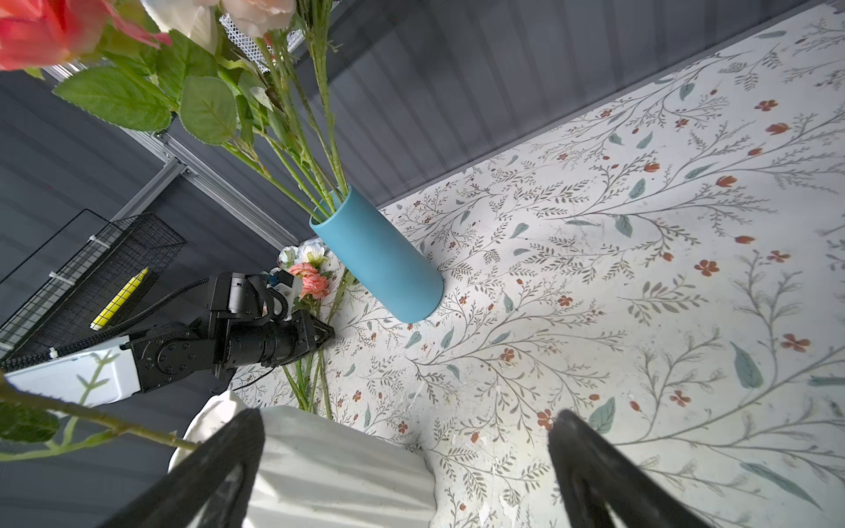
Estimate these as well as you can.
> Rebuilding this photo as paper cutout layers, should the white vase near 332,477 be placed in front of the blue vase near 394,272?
yes
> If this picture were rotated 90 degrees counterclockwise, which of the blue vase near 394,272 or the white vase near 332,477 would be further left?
the blue vase
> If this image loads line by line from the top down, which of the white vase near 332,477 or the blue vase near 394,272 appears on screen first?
the blue vase
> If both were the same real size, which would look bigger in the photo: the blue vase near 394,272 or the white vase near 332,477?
the white vase
